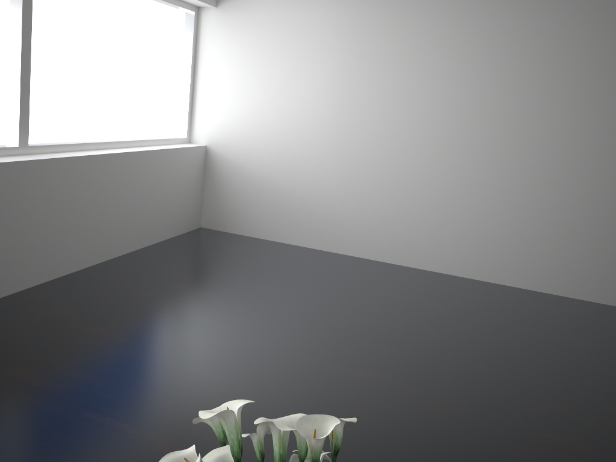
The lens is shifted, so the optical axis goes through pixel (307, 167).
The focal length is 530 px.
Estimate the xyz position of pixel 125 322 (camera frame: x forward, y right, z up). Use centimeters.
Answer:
(318, -110, -93)

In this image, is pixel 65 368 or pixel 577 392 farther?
pixel 577 392

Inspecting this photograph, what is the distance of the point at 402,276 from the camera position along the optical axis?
4.56 m

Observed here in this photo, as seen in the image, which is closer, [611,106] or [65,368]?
[65,368]

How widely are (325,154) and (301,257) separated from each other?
999mm

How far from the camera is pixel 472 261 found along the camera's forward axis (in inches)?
183

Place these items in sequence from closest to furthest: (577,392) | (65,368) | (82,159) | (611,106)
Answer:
(65,368) < (577,392) < (82,159) < (611,106)

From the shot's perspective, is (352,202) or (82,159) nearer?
(82,159)

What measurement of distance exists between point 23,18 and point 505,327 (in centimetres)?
385

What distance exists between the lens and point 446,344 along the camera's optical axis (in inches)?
129

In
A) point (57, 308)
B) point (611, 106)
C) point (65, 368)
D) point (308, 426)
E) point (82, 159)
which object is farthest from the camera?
point (611, 106)

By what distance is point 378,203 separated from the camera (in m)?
4.91

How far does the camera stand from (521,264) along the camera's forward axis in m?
4.52

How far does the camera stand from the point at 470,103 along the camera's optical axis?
4.56 metres

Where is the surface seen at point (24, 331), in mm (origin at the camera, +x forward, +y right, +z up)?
(2952, -1577, -912)

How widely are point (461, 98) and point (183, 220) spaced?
9.42 ft

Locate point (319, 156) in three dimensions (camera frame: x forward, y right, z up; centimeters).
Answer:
(507, 11, 10)

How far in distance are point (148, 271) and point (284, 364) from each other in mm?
1693

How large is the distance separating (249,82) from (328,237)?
1715 millimetres

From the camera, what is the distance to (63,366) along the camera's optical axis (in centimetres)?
262

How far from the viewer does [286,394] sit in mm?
2562

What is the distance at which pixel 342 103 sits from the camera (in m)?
4.95

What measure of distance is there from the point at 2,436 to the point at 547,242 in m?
4.00
